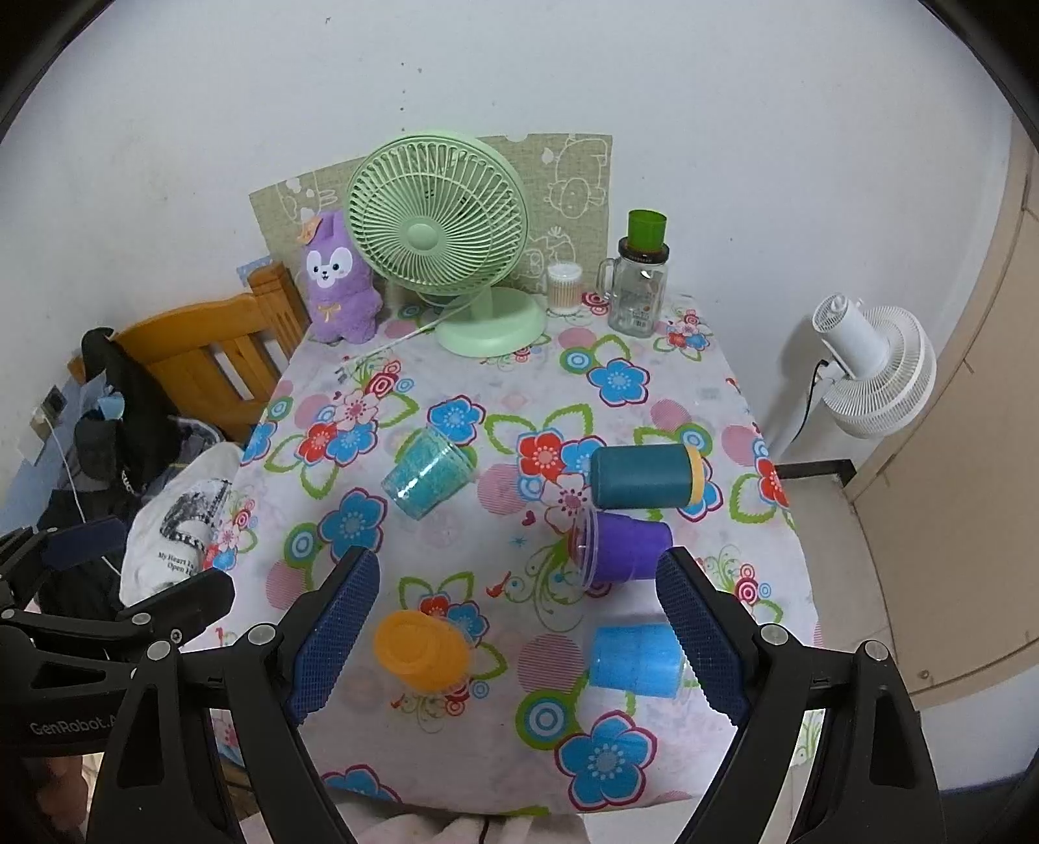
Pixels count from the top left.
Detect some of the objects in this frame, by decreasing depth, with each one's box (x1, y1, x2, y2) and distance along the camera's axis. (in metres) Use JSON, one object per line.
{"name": "wooden chair", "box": [115, 264, 310, 442], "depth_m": 0.643}
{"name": "cotton swab container", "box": [546, 262, 583, 314], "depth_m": 0.578}
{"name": "purple plush toy", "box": [303, 210, 382, 344], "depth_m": 0.563}
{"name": "glass mason jar", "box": [596, 238, 670, 338], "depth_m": 0.505}
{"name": "blue plastic cup", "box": [382, 427, 473, 520], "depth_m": 0.380}
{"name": "light green fan", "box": [345, 133, 546, 357], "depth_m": 0.358}
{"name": "purple plastic cup", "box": [573, 508, 673, 589], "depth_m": 0.311}
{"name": "blue plastic cup", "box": [589, 623, 686, 699], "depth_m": 0.254}
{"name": "orange plastic cup", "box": [373, 610, 471, 693], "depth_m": 0.253}

